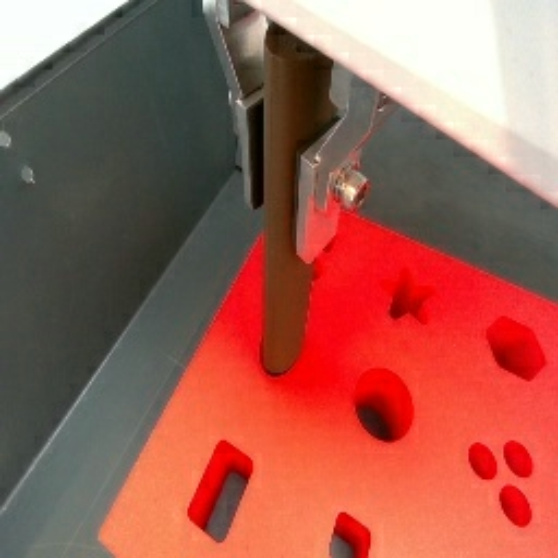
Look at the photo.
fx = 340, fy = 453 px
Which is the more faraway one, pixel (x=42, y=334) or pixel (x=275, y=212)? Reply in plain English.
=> Of pixel (x=42, y=334) and pixel (x=275, y=212), the more remote from the camera is pixel (x=42, y=334).
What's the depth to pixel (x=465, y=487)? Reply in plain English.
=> The distance between the lens and pixel (x=465, y=487) is 18.2 centimeters.
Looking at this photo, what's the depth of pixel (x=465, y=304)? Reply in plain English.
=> The camera is separated from pixel (x=465, y=304) by 23.6 centimeters.
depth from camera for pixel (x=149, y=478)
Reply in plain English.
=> From the viewpoint of this photo, pixel (x=149, y=478) is 18.7 centimeters away.
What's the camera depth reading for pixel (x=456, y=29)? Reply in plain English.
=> From the look of it, pixel (x=456, y=29) is 6.0 centimeters from the camera.
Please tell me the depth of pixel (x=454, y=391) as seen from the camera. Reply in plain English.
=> The distance from the camera to pixel (x=454, y=391) is 20.7 centimeters.
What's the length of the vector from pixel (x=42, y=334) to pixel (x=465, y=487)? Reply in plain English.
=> Between pixel (x=42, y=334) and pixel (x=465, y=487), the distance is 27.5 centimeters.
